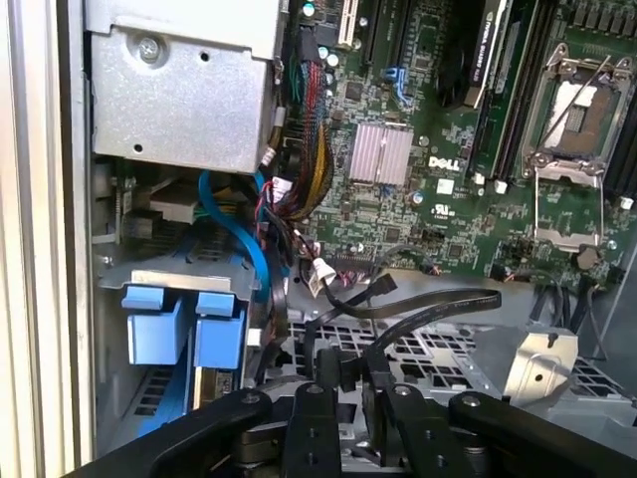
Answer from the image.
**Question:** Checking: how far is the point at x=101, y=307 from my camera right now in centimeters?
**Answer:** 18.0

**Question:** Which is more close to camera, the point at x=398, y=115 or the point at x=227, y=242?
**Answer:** point at x=227, y=242

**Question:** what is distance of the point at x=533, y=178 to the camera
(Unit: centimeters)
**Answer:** 31.4

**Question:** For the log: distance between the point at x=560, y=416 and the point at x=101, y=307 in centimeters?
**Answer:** 32.4

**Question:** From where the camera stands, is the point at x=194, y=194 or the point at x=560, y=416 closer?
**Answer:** point at x=194, y=194

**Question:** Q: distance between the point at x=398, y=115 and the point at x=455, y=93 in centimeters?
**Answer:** 6.1

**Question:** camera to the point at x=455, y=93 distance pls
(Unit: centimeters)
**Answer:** 23.9

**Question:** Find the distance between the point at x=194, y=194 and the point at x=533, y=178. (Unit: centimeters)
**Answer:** 26.1

